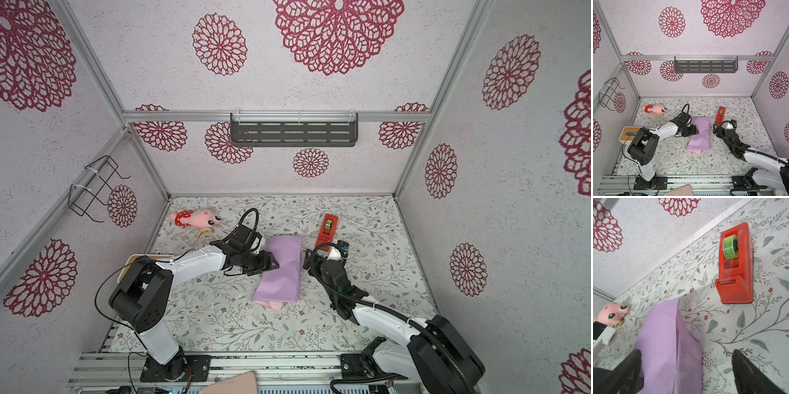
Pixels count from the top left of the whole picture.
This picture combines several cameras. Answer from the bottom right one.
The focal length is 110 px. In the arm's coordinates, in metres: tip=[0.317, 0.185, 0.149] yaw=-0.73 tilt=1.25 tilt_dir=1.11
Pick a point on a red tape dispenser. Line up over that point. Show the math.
Red tape dispenser: at (734, 265)
Where the gripper would land: (738, 370)
Gap right in the picture ≈ 0.057 m (measured parallel to the ground, though from here the point appears left of the landing spot)
Gap up in the picture ≈ 0.157 m
Picture right, in the arm's axes = (cos(yaw), sin(yaw)) = (cos(-0.73), sin(-0.73)) = (0.745, -0.667)
Picture up, in the arm's axes = (-sin(yaw), cos(yaw)) = (0.667, 0.745)
Move = gap right × picture right + gap up × picture up = 0.057 × (0.745, -0.667) + 0.157 × (0.667, 0.745) = (0.147, 0.079) m
Target = tip + move = (0.317, 0.185) + (0.147, 0.079) = (0.464, 0.264) m
Length of the move = √(0.147² + 0.079²) = 0.167 m
Lined up already (within 0.02 m)? 0.167 ≥ 0.02, so no
